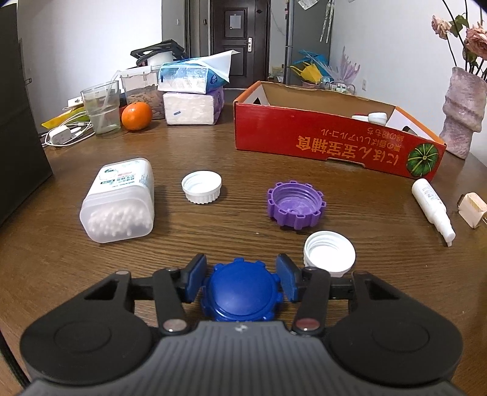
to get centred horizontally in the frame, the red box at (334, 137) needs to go left.
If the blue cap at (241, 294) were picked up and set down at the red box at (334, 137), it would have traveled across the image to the right.
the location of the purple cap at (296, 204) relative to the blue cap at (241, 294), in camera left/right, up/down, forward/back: 0.051 meters to the right, 0.052 meters up and 0.081 meters forward
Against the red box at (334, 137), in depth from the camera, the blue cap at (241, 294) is closer.
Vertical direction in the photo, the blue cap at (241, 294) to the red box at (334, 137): up.
